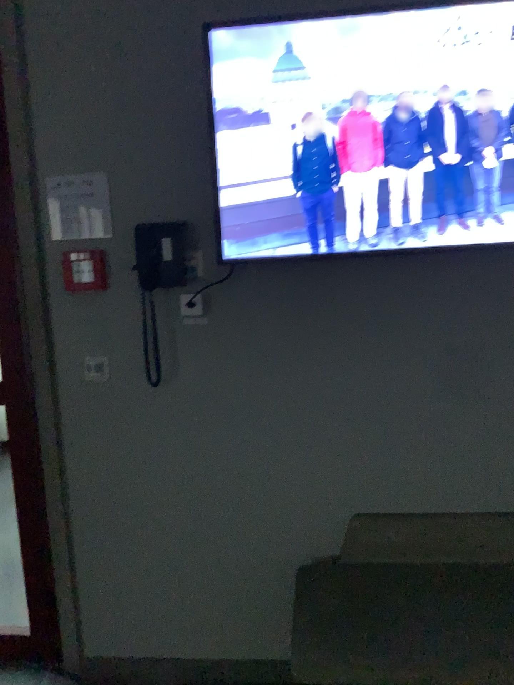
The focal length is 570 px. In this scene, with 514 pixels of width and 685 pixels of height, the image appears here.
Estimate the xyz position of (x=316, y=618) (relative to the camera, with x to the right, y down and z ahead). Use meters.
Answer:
(0.17, 0.79, 1.60)

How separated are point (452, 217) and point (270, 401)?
2.70ft

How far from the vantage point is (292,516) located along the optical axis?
77.5 inches

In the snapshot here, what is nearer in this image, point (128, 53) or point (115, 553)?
point (128, 53)

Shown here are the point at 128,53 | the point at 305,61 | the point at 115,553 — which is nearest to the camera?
the point at 305,61

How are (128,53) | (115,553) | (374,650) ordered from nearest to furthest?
(374,650)
(128,53)
(115,553)

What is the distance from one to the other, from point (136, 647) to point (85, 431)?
0.83 m

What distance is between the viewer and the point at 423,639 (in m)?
1.50

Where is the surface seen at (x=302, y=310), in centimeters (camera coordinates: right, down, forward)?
(15, -8, 188)

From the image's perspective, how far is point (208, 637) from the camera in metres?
2.07

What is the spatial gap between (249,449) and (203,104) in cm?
115

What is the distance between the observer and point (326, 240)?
1.77m

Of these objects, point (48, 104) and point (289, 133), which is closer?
point (289, 133)

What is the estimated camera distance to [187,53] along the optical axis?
1.81 m

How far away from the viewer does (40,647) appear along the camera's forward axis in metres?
2.22

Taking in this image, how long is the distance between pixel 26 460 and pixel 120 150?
1165 mm

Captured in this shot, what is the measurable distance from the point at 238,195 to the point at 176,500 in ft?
3.51

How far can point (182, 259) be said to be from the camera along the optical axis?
72.3 inches

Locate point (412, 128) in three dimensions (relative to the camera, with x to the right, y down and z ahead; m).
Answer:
(0.47, -0.62, 1.70)

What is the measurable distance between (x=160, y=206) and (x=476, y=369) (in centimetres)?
115

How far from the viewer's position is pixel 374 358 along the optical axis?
187 centimetres

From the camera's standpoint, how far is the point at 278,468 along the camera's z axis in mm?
1955

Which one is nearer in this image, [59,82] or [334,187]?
[334,187]
